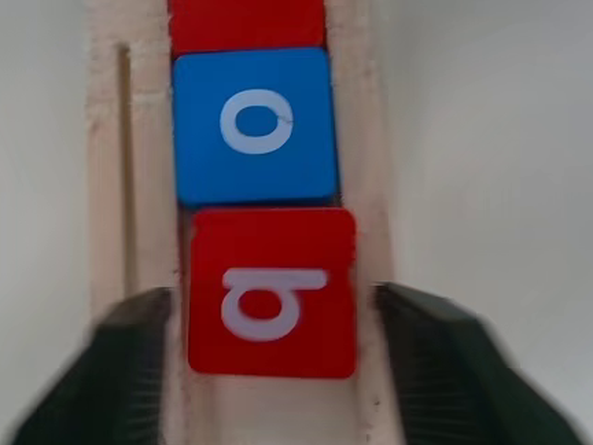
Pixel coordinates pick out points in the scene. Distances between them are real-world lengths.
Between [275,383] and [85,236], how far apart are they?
57mm

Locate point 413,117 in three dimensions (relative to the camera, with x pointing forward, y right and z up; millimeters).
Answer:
(127, 26, 24)

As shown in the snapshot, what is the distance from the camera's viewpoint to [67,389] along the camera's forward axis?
0.069 meters

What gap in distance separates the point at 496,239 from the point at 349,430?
0.052m

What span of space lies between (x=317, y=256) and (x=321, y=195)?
1.2 cm

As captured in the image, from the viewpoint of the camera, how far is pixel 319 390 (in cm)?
10.7

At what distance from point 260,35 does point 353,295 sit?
0.057 m

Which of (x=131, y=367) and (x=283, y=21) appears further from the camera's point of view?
(x=283, y=21)

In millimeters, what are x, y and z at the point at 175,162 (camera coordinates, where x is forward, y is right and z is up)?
(110, -25, 12)

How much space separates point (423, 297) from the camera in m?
0.100

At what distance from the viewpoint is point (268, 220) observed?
104 mm

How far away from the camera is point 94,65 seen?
0.119 meters

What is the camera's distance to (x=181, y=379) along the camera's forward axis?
10.7 centimetres

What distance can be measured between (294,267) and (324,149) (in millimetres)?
24

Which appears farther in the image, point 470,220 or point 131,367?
point 470,220

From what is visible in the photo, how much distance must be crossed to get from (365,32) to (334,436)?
84 millimetres

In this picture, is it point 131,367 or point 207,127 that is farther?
point 207,127

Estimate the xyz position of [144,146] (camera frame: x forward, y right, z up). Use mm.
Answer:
(114, -32, 16)

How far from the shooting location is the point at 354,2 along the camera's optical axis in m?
0.120

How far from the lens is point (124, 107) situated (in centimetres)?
11.7

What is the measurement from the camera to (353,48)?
11.8 cm
